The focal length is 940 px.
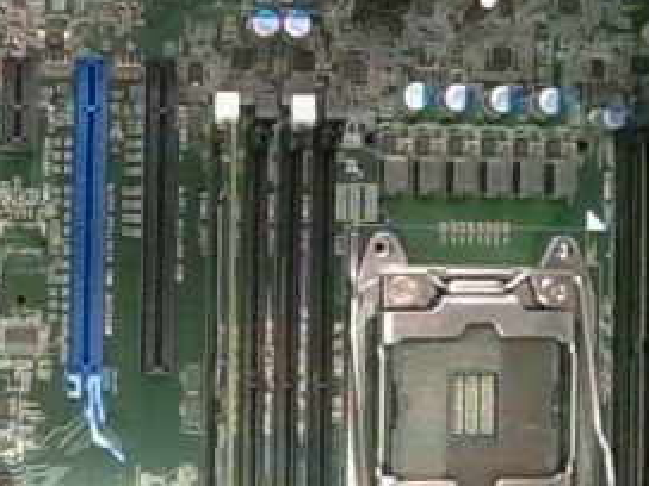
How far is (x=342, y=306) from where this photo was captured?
11.27 inches

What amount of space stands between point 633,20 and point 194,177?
0.481ft

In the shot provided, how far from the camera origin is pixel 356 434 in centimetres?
28.6

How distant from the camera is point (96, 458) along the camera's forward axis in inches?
10.80

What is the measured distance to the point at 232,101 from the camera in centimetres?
26.2

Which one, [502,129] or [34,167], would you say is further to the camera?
[502,129]

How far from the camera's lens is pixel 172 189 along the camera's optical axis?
27.7cm

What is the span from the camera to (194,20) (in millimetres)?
279

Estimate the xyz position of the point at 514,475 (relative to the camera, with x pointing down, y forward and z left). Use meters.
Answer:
(0.070, 0.295, -0.057)

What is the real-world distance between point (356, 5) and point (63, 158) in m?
0.100

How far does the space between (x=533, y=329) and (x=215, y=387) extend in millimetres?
96

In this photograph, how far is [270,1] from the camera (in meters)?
0.283

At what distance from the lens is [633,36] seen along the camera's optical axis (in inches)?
11.98

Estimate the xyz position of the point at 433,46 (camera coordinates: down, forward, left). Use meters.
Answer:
(-0.061, 0.292, -0.033)

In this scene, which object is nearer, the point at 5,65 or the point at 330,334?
the point at 5,65

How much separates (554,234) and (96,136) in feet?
0.469

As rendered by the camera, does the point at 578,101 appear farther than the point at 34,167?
Yes

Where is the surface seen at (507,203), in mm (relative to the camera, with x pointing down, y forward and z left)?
(-12, 297, -55)

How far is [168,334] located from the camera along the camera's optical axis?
27.5 cm

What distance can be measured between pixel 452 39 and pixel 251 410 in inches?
5.07

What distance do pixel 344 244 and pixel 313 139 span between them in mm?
33
